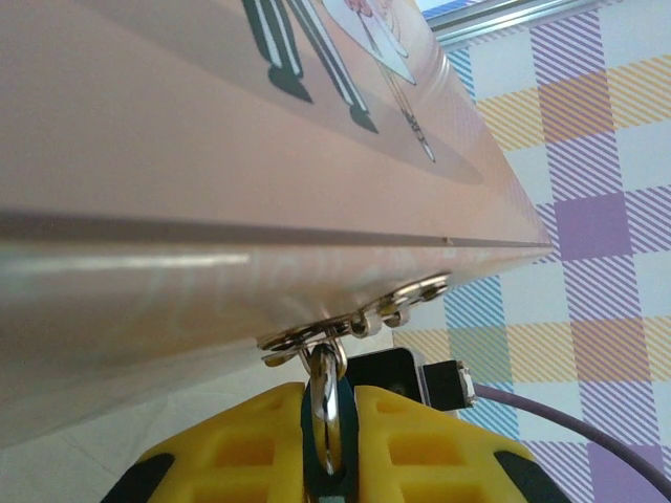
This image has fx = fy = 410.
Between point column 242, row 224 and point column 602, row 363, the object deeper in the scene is point column 602, row 363.
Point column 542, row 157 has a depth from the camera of 61 cm.
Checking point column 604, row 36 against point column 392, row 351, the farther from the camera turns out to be point column 604, row 36.
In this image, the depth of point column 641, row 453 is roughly 56 cm.
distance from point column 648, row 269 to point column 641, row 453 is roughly 25 cm
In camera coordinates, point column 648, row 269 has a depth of 56 cm.
